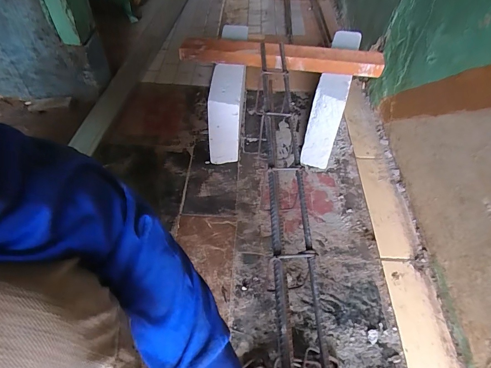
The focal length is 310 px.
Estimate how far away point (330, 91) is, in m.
0.833
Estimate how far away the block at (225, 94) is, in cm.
90.5
